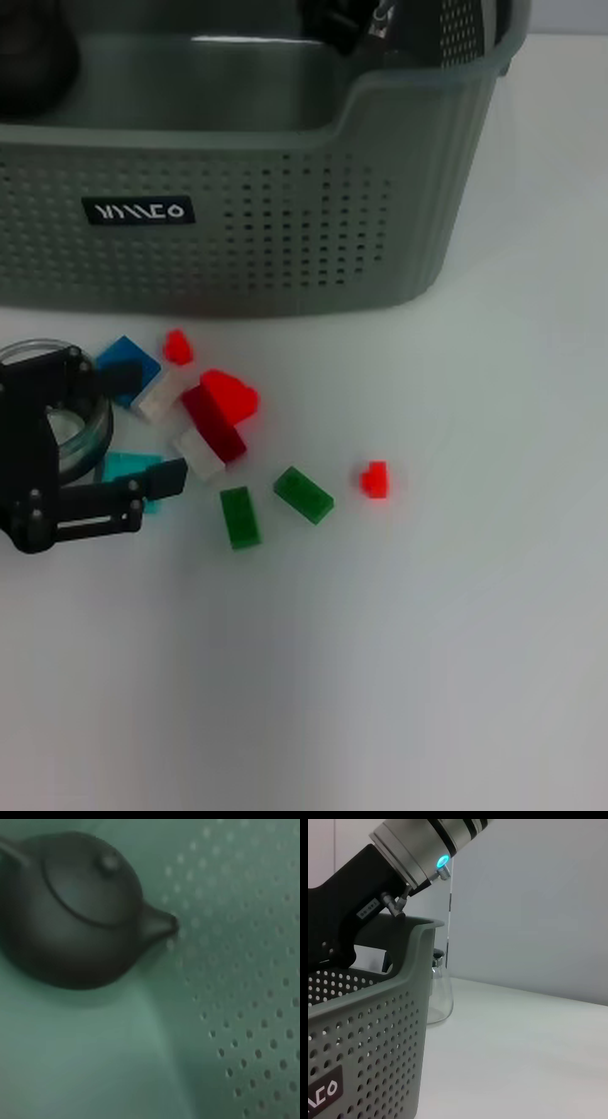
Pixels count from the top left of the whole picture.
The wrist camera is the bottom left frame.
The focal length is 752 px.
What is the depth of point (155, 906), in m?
0.390
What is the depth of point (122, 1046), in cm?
37.5
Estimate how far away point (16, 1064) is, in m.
0.337
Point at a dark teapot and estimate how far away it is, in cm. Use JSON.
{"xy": [72, 924], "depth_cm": 34.0}
